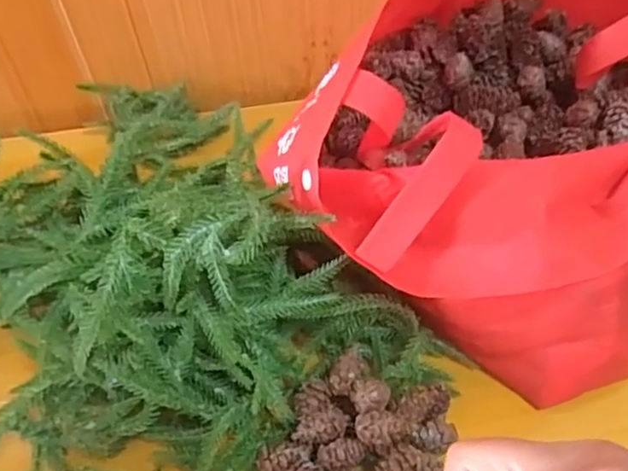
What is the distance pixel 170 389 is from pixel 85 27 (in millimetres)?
374

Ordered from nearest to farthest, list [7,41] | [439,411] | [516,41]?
1. [439,411]
2. [516,41]
3. [7,41]

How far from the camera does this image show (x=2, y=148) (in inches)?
20.18

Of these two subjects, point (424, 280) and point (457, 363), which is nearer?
point (424, 280)

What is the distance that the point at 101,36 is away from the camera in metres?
0.64

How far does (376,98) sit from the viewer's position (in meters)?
0.39

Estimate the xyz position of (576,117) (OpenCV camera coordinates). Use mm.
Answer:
(206, -90, 487)

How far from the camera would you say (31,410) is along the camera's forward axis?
0.42 meters

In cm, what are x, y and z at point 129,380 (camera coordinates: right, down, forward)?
(-11.3, 9.3, 40.4)

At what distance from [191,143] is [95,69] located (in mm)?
114

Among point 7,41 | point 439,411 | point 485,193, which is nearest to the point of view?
point 485,193

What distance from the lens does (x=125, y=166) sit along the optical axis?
1.549 feet

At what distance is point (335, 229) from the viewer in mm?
433

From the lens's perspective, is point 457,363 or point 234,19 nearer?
point 457,363

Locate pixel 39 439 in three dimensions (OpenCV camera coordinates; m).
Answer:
(-0.178, 0.136, 0.427)

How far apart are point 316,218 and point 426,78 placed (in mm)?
217

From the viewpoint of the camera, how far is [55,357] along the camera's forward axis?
0.43 m

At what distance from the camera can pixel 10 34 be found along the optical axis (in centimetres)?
62.9

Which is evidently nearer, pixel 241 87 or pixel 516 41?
pixel 516 41

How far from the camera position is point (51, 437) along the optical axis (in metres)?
0.43

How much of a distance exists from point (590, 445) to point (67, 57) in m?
0.61

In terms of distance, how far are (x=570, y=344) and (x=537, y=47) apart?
0.26 meters

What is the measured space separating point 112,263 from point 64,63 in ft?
1.12
